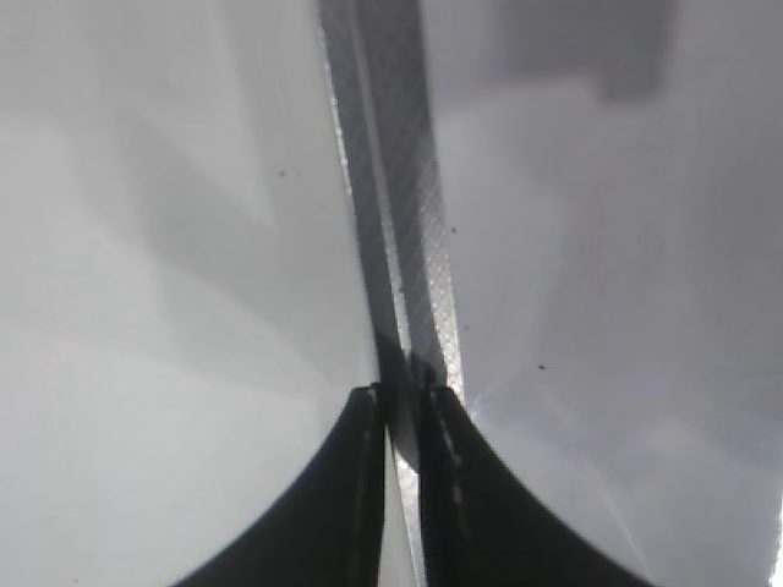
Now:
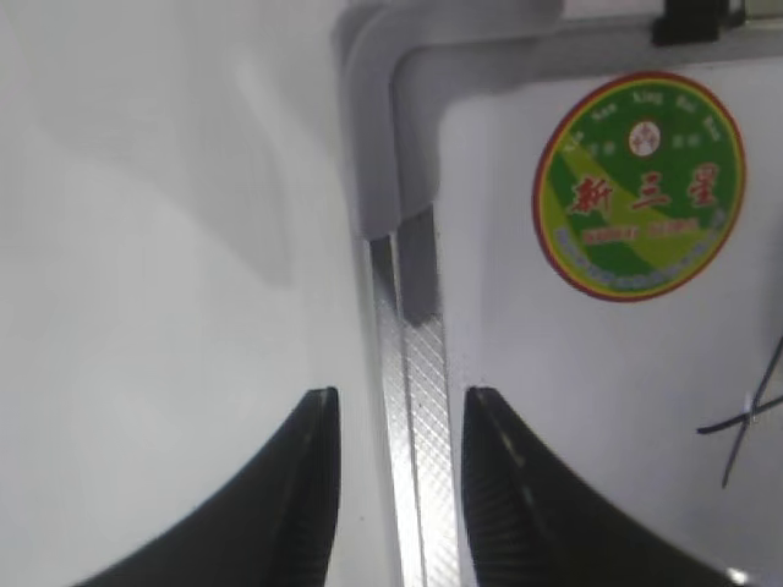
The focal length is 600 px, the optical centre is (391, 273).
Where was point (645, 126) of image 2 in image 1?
out of view
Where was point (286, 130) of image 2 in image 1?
out of view
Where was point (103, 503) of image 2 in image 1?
out of view
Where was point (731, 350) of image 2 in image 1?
out of view
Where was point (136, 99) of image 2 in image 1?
out of view
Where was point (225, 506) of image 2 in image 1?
on the gripper
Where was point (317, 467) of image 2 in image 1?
on the gripper
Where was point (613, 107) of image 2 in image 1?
out of view
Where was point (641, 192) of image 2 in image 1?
out of view
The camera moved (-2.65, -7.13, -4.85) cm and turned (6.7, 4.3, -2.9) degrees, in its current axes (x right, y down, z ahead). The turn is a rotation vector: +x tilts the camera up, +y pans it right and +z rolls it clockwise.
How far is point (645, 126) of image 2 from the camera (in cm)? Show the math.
Match in image 1: out of view, so can't triangulate
Depth by eye ≈ 14.6 cm
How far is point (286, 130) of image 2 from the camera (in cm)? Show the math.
Match in image 1: out of view, so can't triangulate
Depth by eye ≈ 13.7 cm
